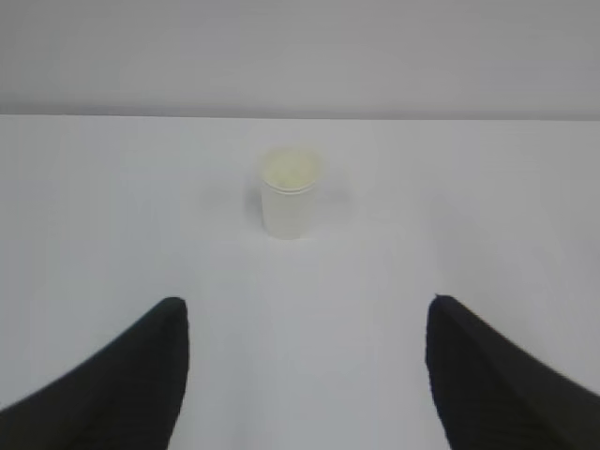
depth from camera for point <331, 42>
61.9 cm.
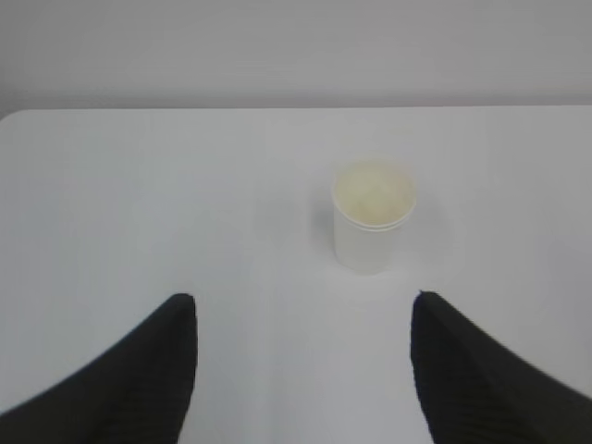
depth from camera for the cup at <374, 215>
34.2 cm.
